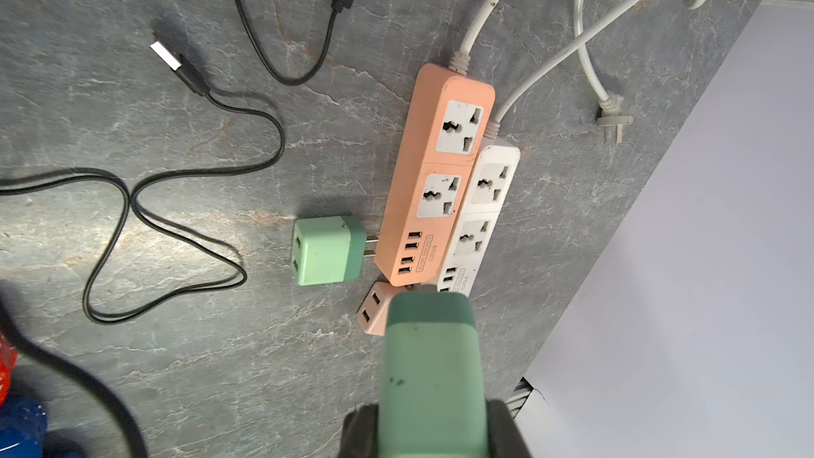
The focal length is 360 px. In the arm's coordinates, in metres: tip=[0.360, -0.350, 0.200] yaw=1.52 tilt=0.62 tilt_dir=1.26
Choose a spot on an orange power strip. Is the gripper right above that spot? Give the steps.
Orange power strip: pixel (450, 101)
Where the gripper would land: (254, 161)
Error right in the image ≈ 0.121 m
Error up in the image ≈ 0.022 m
Image right, in the arm's axes = (cos(yaw), sin(yaw)) = (cos(1.52), sin(1.52)) = (0.051, 0.999)
Image up, in the arm's axes = (-sin(yaw), cos(yaw)) = (-0.999, 0.051)
Move = error right * image right + error up * image up = 0.121 * (0.051, 0.999) + 0.022 * (-0.999, 0.051) = (-0.016, 0.122) m
New position = tip + move = (0.360, -0.350) + (-0.016, 0.122) = (0.344, -0.228) m
Length of the move = sqrt((-0.016)^2 + 0.122^2) = 0.123 m
Lined up (within 0.02 m)? 0.123 >= 0.02, so no
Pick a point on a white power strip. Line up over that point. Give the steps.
White power strip: pixel (496, 163)
Where the gripper would land: (254, 161)
Error right in the image ≈ 0.170 m
Error up in the image ≈ -0.033 m
Image right, in the arm's axes = (cos(yaw), sin(yaw)) = (cos(1.52), sin(1.52)) = (0.051, 0.999)
Image up, in the arm's axes = (-sin(yaw), cos(yaw)) = (-0.999, 0.051)
Move = error right * image right + error up * image up = 0.170 * (0.051, 0.999) + (-0.033) * (-0.999, 0.051) = (0.042, 0.168) m
New position = tip + move = (0.360, -0.350) + (0.042, 0.168) = (0.402, -0.182) m
Length of the move = sqrt(0.042^2 + 0.168^2) = 0.173 m
Lined up already (within 0.02 m)? 0.173 >= 0.02, so no
